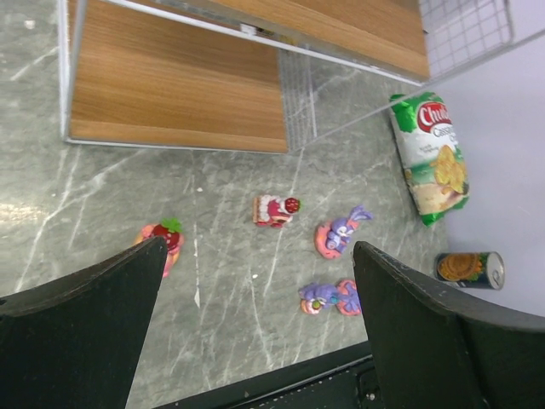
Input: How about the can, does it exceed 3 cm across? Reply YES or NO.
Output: YES
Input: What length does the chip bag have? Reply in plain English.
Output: About 23.1 cm, I think.
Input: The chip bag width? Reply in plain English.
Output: It measures about 11.4 cm.
